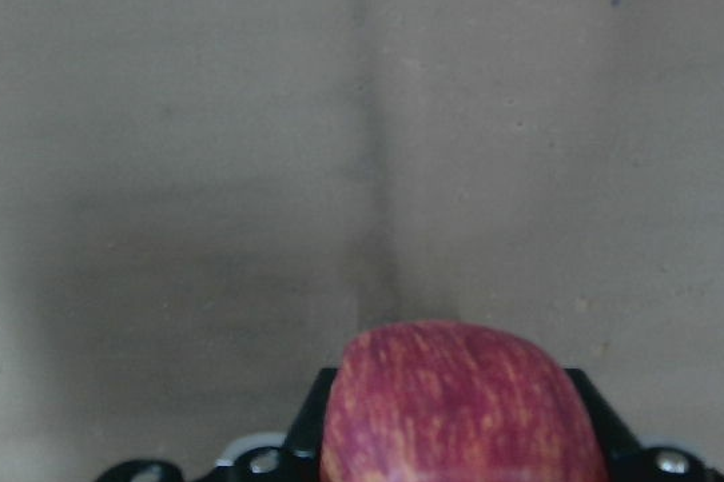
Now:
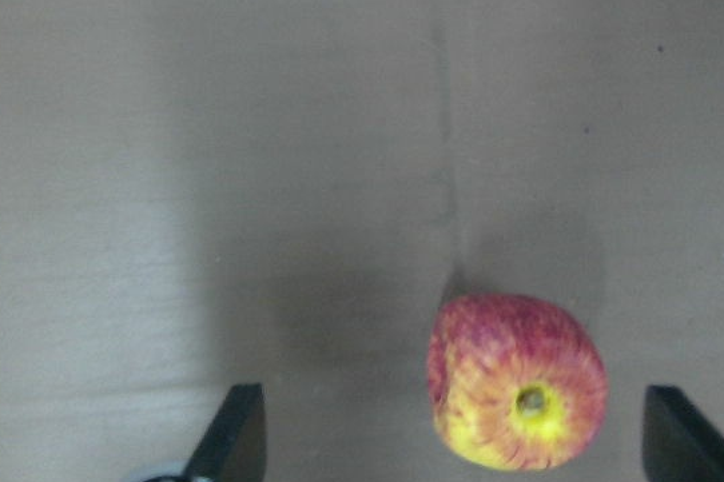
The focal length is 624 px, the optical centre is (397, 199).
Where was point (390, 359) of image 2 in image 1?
[279, 402]
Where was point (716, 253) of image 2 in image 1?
out of view
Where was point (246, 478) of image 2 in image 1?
on the gripper
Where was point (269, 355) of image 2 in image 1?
[81, 395]
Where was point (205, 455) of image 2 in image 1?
on the gripper
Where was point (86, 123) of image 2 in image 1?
out of view
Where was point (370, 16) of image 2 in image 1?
out of view
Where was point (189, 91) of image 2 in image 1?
out of view
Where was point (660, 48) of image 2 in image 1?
out of view
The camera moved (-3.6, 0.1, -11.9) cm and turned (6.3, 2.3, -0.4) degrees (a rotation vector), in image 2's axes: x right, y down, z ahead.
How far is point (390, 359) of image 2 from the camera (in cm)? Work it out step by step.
Same point in image 1: (279, 402)
Lens distortion: small
With the camera's turn undone = (279, 402) rotated by (-6.3, -2.3, 0.4) degrees = (245, 482)
Parallax in x = 245 - 390 = -145 px
Pixels from centre = 245 - 397 = -152 px
Depth = (focal length * move right - pixels from centre * move ahead) / parallax = (624 * (-3.6) - (-152) * (-11.9)) / (-145) = (-2246.4 - 1808.8) / (-145) = -4055.2 / (-145) = 28.0 cm
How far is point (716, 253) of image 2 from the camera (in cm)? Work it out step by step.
Same point in image 1: out of view, so can't triangulate
Depth by eye: about 28.4 cm
